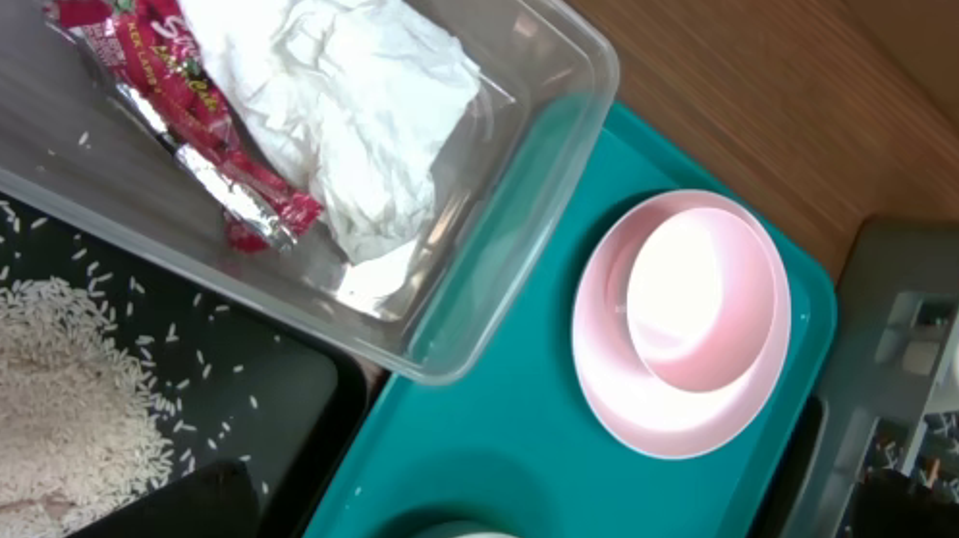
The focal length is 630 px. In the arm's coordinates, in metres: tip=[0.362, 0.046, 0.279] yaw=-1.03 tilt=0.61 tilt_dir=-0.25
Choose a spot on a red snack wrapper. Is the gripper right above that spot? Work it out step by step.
Red snack wrapper: at (134, 31)
Spot straight below the gripper: (343, 325)
Error right in the picture: about -0.086 m
Error up in the picture: about 0.130 m
Picture right, in the arm's axes = (cos(yaw), sin(yaw)) = (cos(-1.03), sin(-1.03)) = (0.515, -0.857)
Picture up, in the arm's axes = (-sin(yaw), cos(yaw)) = (0.857, 0.515)
Move = error right * picture right + error up * picture up = -0.086 * (0.515, -0.857) + 0.130 * (0.857, 0.515) = (0.067, 0.141) m
Target = tip + move = (0.362, 0.046) + (0.067, 0.141) = (0.429, 0.187) m
Distance to move = sqrt(0.067^2 + 0.141^2) = 0.156 m
Lined up (within 0.02 m)? 0.156 >= 0.02, so no
